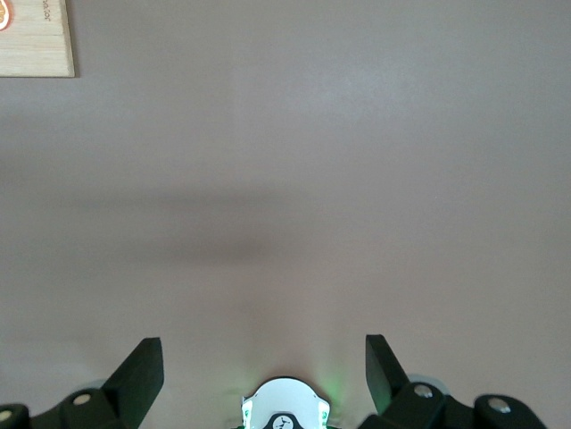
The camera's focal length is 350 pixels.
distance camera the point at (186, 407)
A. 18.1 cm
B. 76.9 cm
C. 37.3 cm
B
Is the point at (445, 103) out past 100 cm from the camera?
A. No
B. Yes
A
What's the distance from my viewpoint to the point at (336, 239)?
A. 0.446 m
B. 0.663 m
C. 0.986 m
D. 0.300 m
B
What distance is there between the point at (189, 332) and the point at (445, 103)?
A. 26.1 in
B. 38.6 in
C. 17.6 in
A
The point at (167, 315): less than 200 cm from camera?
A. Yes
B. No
A
